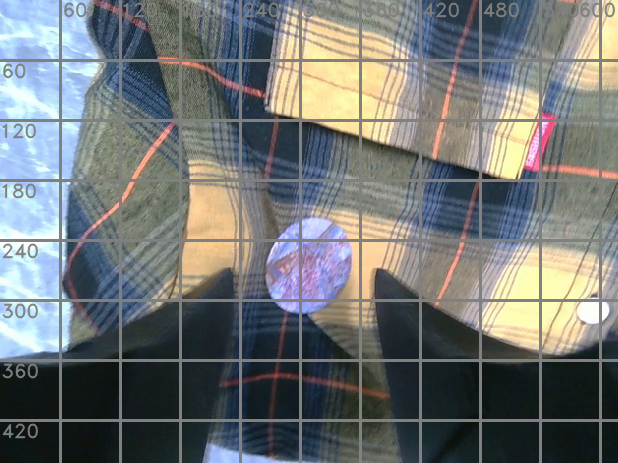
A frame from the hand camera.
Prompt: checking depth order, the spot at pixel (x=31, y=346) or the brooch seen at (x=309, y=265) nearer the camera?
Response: the brooch seen at (x=309, y=265)

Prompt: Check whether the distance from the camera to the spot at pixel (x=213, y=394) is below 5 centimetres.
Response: no

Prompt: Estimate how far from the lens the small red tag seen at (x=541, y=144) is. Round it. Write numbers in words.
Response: seventeen centimetres

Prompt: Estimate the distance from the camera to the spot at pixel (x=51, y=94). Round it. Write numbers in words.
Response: seventeen centimetres

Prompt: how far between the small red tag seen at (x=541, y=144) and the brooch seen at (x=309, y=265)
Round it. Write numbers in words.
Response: twelve centimetres

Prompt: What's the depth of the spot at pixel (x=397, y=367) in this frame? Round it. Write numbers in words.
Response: ten centimetres

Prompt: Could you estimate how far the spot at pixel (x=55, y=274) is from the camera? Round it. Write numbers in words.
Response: nineteen centimetres

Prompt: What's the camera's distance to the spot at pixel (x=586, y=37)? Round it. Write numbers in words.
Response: sixteen centimetres

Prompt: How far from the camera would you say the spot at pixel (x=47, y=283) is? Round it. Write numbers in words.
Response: nineteen centimetres

